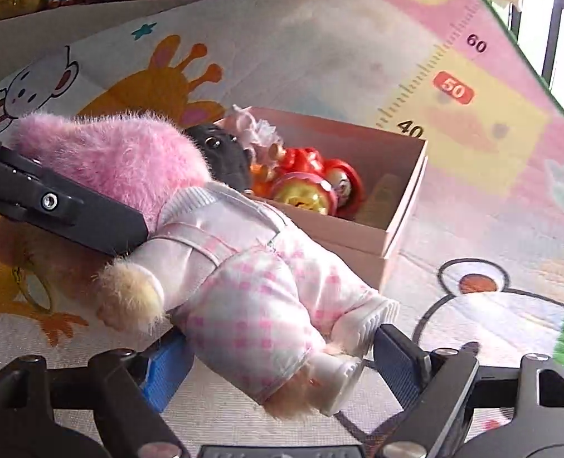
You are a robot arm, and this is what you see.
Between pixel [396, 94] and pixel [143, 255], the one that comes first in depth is pixel [143, 255].
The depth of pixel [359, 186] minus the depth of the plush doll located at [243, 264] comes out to 24.4 centimetres.
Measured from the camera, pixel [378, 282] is 24.9 centimetres away.
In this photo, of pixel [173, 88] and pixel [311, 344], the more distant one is pixel [173, 88].
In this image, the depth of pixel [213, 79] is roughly 53.9 centimetres.
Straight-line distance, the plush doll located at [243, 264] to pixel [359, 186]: 26.2 centimetres.
